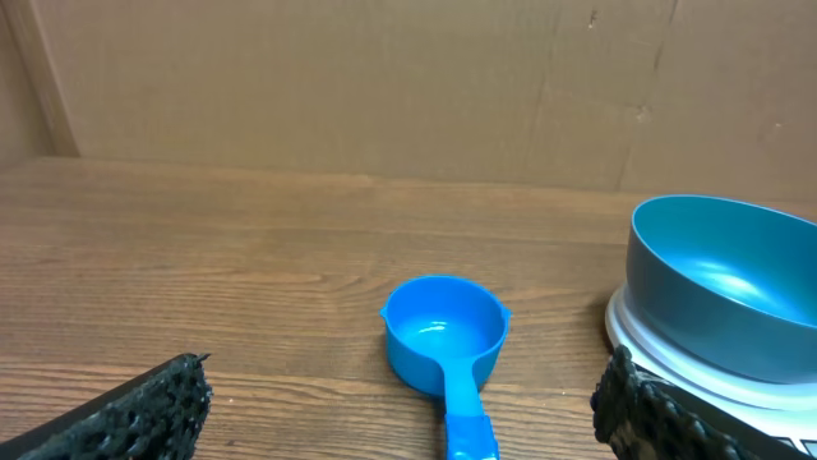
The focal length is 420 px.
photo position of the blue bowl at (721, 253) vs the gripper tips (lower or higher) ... higher
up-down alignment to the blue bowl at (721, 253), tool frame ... 103 millimeters down
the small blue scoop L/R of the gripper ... right
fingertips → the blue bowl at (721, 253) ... 379 millimeters
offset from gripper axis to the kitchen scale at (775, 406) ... 235 millimeters to the right and 145 millimeters down
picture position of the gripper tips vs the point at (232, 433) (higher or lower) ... higher
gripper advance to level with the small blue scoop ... 203 millimeters
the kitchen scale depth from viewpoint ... 264 millimeters
